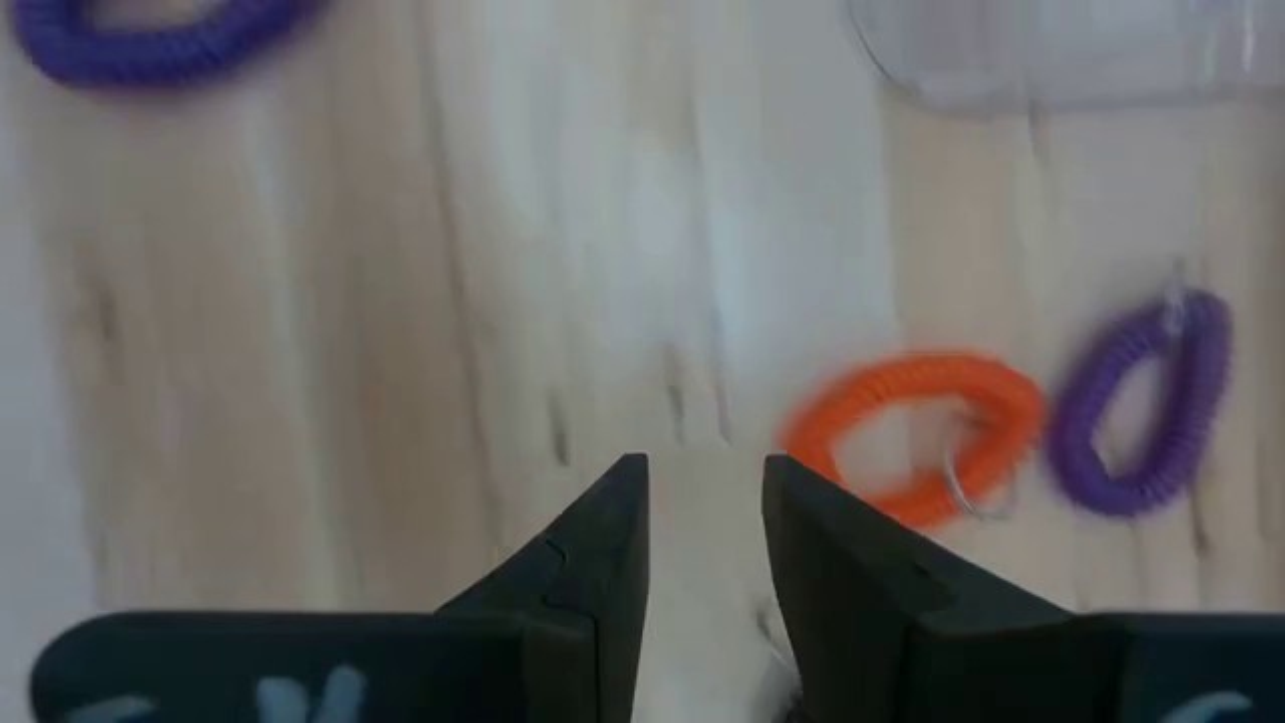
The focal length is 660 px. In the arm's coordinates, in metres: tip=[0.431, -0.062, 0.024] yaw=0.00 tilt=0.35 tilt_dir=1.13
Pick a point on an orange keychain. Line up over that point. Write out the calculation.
Orange keychain: at (914, 432)
Spot straight below the gripper: (669, 442)
Offset right in the image ≈ 0.059 m
Offset up in the image ≈ 0.001 m
Image right, in the arm's axes = (cos(yaw), sin(yaw)) = (cos(0.00), sin(0.00)) = (1.000, 0.000)
Image up, in the arm's axes = (-sin(yaw), cos(yaw)) = (0.000, 1.000)
Move = offset right × image right + offset up × image up = 0.059 × (1.000, 0.000) + 0.001 × (0.000, 1.000) = (0.059, 0.001) m
Goal = tip + move = (0.431, -0.062) + (0.059, 0.001) = (0.490, -0.061) m
Distance to move = √(0.059² + 0.001²) = 0.059 m
Lined up already (within 0.02 m)? 0.059 ≥ 0.02, so no
